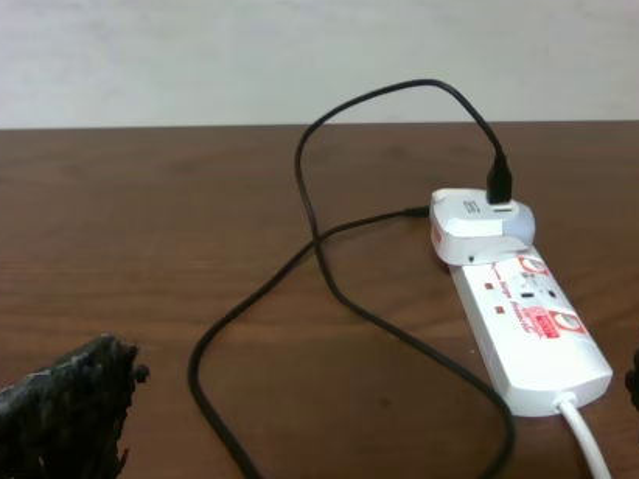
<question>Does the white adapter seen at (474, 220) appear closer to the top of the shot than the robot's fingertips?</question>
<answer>Yes.</answer>
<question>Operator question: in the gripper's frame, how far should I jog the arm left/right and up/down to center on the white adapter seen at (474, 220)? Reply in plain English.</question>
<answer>Move the gripper 6.9 cm to the right and 8.5 cm down.</answer>
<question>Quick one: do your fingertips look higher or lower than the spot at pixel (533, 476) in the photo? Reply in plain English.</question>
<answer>In the photo, the fingertips appear higher than the spot at pixel (533, 476).</answer>
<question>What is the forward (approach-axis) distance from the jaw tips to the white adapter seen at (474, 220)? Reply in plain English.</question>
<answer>23.3 cm along the approach axis.</answer>
